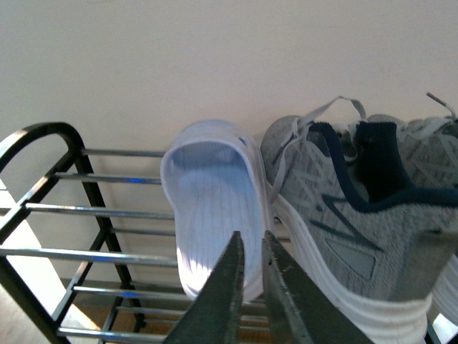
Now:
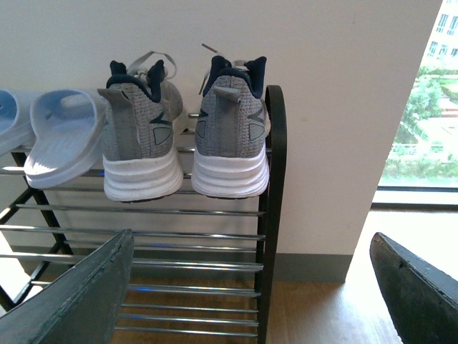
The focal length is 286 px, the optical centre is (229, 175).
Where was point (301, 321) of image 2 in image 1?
out of view
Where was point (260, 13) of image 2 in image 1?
[296, 35]
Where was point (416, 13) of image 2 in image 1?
out of view
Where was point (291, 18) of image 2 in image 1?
[337, 42]
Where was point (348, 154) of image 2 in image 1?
hidden
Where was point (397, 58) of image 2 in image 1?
out of view
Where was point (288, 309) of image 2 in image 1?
out of view
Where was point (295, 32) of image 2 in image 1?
[341, 61]
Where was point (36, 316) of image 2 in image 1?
on the gripper
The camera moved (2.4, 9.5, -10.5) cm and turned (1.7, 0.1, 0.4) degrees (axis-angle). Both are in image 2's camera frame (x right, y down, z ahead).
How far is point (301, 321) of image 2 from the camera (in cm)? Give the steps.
Same point in image 1: out of view, so can't triangulate
Depth by eye ≈ 69.6 cm
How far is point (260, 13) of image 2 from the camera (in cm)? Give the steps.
Same point in image 1: (296, 35)
Lens distortion: small
With the camera's turn undone = (296, 35) rotated by (-1.7, -0.1, -0.4) degrees = (294, 45)
Disparity in x = 294 - 260 = 34 px
Pixels from centre = 294 - 229 = 65 px
Depth = (focal length * move right - pixels from centre * move ahead) / disparity = (286 * 2.4 - 65 * (-10.5)) / 34 = (686.4 - (-682.5)) / 34 = 1368.9 / 34 = 40.3 cm
